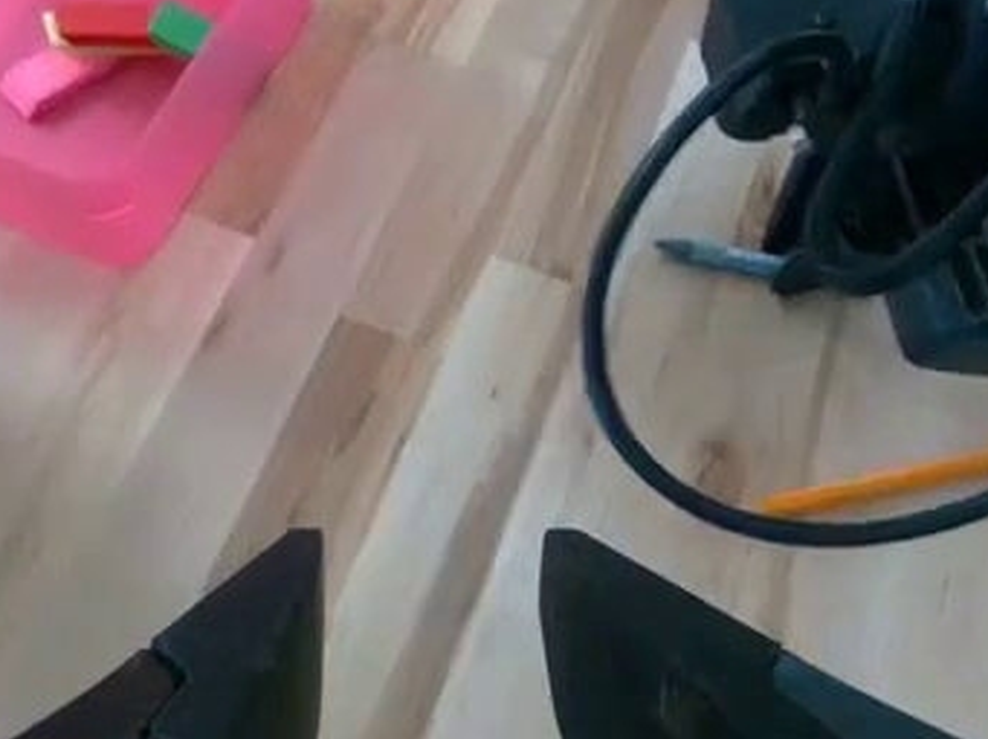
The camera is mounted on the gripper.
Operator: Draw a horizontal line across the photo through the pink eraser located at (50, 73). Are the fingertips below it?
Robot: Yes
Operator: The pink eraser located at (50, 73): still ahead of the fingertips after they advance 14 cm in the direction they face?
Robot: Yes
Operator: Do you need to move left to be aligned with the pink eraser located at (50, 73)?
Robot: Yes
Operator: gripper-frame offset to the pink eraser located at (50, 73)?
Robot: 14.5 cm to the left / 5.6 cm up / 32.8 cm forward
